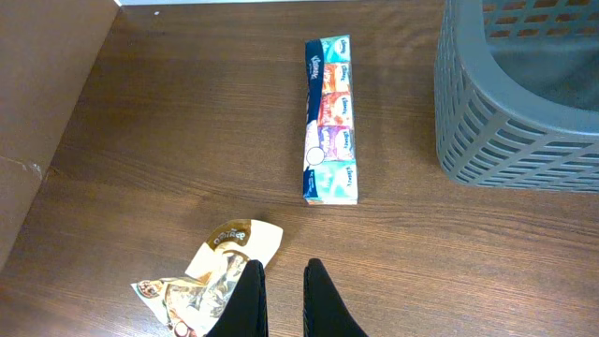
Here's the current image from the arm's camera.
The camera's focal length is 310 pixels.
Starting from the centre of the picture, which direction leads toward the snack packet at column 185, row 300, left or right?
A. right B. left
B. left

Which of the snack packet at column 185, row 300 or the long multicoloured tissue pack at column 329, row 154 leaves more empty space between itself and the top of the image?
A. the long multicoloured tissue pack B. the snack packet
B. the snack packet

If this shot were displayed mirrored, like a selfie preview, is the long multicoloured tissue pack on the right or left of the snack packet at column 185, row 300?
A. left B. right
A. left

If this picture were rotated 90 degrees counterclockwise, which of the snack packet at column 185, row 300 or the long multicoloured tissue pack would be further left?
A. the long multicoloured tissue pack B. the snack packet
A. the long multicoloured tissue pack

